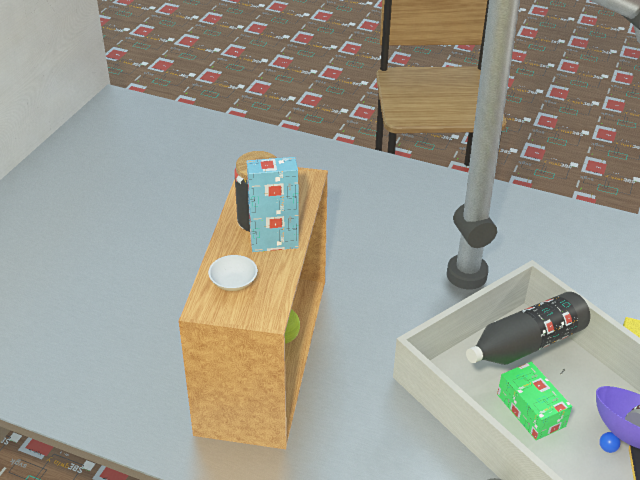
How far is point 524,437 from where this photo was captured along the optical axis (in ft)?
6.04

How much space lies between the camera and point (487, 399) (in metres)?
1.91

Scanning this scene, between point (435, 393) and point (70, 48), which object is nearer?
point (435, 393)

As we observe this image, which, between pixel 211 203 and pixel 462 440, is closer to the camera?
pixel 462 440

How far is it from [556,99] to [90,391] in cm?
300.0

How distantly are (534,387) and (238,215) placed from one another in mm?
683

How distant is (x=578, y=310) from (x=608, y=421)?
0.26 meters

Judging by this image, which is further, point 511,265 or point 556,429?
point 511,265

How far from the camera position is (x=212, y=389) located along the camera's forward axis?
5.682 ft

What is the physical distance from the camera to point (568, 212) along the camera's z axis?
2384 mm

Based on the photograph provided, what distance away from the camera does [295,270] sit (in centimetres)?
172.5

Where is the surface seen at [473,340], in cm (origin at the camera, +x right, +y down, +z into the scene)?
(33.8, 22.1, 203.7)

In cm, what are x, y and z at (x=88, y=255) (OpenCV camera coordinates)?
(-56.0, 3.8, 223.7)

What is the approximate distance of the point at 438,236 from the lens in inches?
90.81

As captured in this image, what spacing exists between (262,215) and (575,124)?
2.77 metres

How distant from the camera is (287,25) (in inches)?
188.73

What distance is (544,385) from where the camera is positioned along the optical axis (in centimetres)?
185.6
